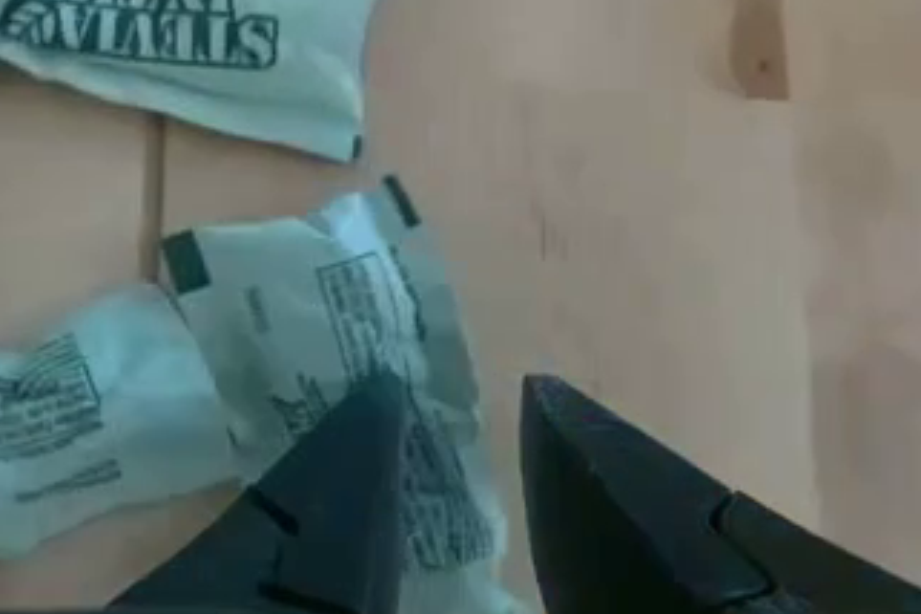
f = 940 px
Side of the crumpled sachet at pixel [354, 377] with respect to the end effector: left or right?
left

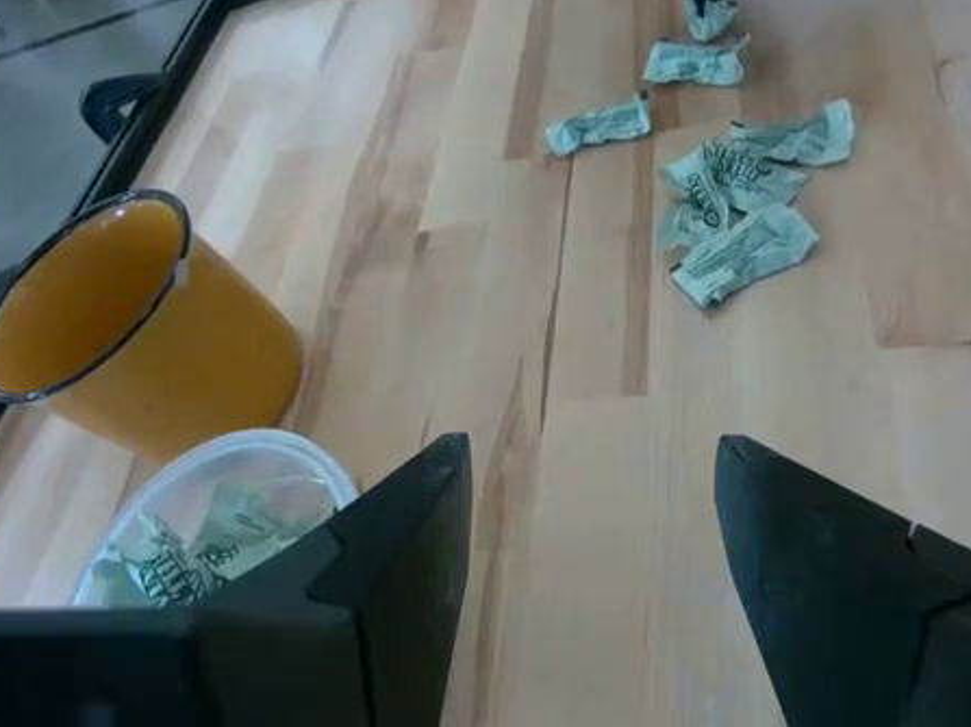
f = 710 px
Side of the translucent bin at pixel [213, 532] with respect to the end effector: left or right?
left

